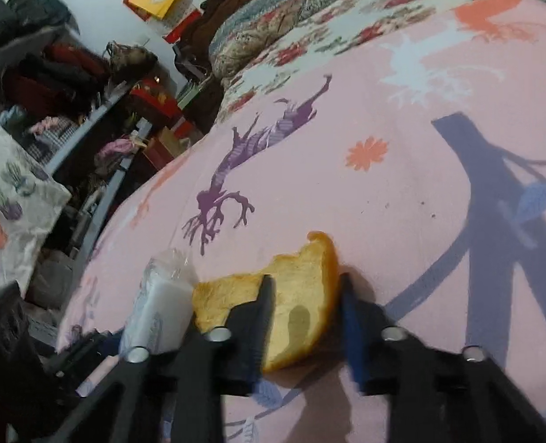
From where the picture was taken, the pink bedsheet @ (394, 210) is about 13.4 centimetres away.
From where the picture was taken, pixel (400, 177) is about 14.2 centimetres away.
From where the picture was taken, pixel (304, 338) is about 10.5 centimetres away.
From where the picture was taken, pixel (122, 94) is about 169.8 centimetres away.
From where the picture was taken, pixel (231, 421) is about 12.3 centimetres away.
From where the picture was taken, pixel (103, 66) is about 146.9 centimetres away.
